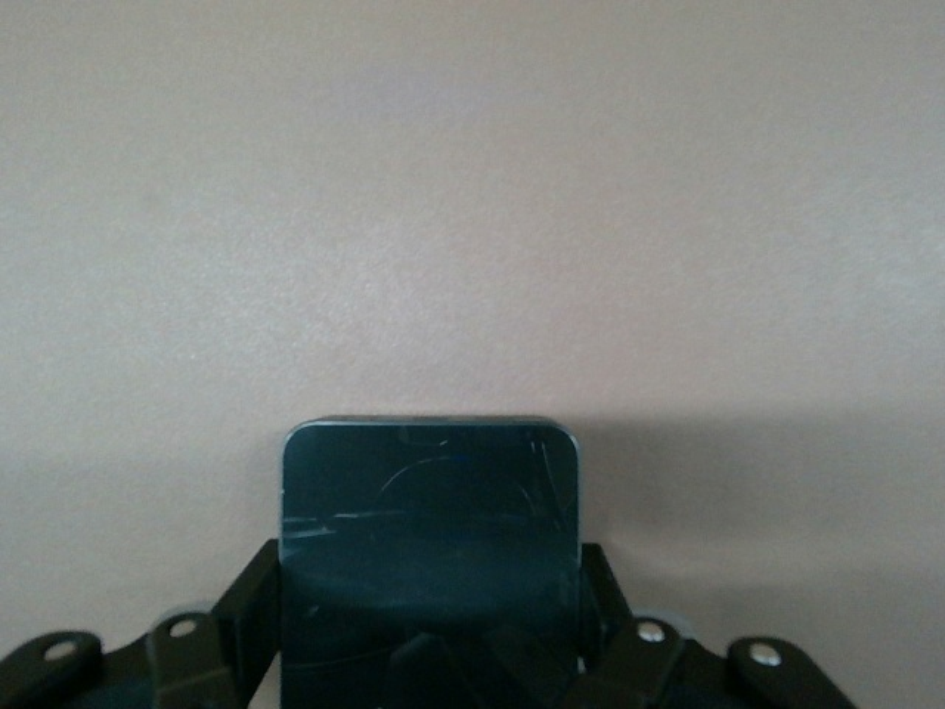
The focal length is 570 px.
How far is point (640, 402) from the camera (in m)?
0.154
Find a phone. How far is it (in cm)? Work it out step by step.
Position in the image: (431, 545)
Edges: (281, 562), (579, 562)
Apparent size = 579 − 281 = 298 px
Physical size ≈ 7.2 cm
Depth = focal length × physical size / apparent size = 570 × 7.2 / 298 = 13.8 cm
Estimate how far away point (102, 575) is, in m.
0.157
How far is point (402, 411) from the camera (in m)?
0.156
